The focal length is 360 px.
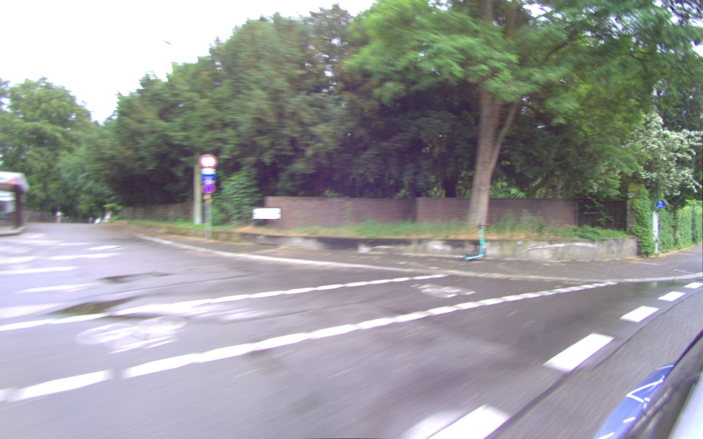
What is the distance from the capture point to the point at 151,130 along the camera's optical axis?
66.3ft

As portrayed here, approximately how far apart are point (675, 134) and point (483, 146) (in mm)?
9430

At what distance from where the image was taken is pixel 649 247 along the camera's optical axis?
1628cm

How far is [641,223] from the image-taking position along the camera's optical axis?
16.5m

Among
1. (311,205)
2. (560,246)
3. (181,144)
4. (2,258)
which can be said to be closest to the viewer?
(2,258)

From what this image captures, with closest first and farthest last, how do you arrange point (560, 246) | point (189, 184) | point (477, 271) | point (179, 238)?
point (477, 271) → point (560, 246) → point (179, 238) → point (189, 184)

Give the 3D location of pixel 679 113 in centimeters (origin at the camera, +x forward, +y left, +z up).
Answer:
(1805, -1652, 486)

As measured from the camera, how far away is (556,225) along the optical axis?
49.8 feet

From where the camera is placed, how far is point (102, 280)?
27.1 ft

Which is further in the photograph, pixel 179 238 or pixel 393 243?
pixel 179 238

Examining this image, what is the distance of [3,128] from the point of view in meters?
44.0

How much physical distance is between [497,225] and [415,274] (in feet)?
20.4

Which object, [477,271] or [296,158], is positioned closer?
[477,271]

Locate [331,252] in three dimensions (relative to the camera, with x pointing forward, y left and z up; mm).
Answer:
(12868, 533, -1274)

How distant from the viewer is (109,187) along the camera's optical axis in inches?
1465

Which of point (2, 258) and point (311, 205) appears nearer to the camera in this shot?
point (2, 258)

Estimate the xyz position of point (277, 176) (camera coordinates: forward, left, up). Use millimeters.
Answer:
(19015, 3638, 1953)

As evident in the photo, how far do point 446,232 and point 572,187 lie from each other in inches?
296

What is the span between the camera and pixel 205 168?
1642 cm

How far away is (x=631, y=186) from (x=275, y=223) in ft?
54.3

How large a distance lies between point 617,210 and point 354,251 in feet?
45.3

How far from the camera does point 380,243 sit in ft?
43.2

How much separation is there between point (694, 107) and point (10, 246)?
30478 millimetres
